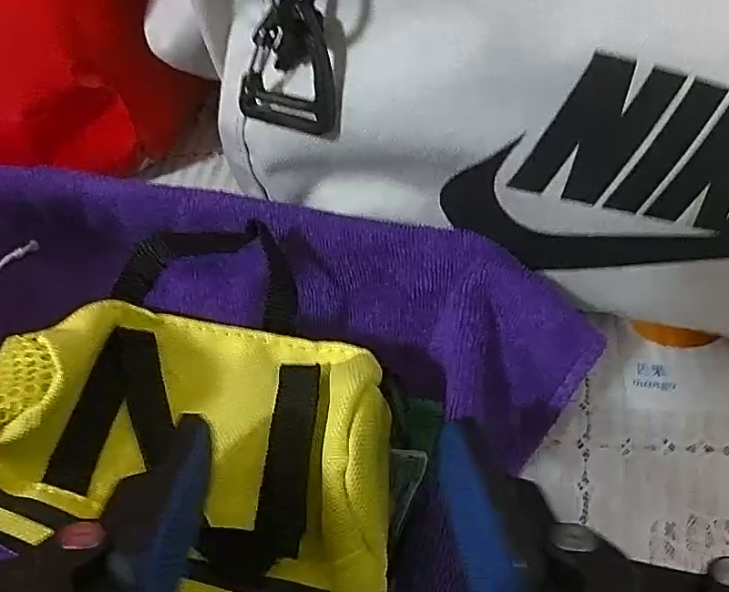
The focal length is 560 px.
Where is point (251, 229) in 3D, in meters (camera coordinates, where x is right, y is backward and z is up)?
(-0.037, -0.184, 0.022)

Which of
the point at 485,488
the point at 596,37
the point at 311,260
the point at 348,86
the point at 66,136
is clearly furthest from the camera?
the point at 66,136

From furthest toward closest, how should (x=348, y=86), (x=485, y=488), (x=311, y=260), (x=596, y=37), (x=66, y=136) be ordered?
(x=66, y=136) → (x=311, y=260) → (x=348, y=86) → (x=596, y=37) → (x=485, y=488)

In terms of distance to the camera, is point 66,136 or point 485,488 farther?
point 66,136

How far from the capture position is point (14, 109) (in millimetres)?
199

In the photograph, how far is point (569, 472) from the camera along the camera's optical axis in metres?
0.16

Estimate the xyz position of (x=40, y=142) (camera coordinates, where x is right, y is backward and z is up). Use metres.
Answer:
(-0.145, -0.216, 0.069)

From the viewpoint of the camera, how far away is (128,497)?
0.275 feet

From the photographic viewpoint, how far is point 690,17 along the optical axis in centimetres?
10.6

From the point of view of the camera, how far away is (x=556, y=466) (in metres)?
0.16

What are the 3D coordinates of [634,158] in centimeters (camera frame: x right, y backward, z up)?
(6.9, -12.8, 3.4)

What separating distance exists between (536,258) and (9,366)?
14.9 centimetres

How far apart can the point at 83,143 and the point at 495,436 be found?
0.20 metres

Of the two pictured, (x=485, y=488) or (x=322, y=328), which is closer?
(x=485, y=488)

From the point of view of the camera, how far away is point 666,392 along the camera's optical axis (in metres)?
0.17

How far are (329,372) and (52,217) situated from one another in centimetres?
15.9

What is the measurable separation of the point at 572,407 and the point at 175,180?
19.4 centimetres

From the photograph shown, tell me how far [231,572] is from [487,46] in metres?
0.13

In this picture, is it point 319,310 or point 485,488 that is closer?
point 485,488

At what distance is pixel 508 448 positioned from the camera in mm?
149

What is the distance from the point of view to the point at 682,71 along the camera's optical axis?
0.11 m

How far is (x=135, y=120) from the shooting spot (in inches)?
8.55
